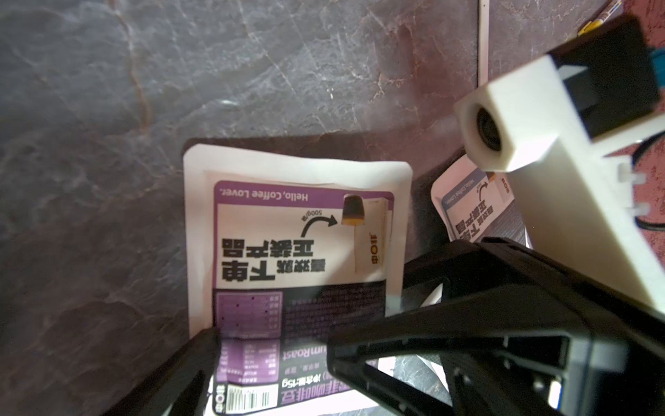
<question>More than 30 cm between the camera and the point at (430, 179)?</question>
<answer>no</answer>
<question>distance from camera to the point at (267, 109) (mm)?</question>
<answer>98</answer>
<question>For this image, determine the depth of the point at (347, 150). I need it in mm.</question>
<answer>122</answer>
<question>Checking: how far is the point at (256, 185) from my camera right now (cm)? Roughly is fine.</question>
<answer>9</answer>
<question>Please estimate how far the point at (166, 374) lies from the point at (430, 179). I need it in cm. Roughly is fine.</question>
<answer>16</answer>
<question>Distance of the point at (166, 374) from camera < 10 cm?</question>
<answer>yes</answer>
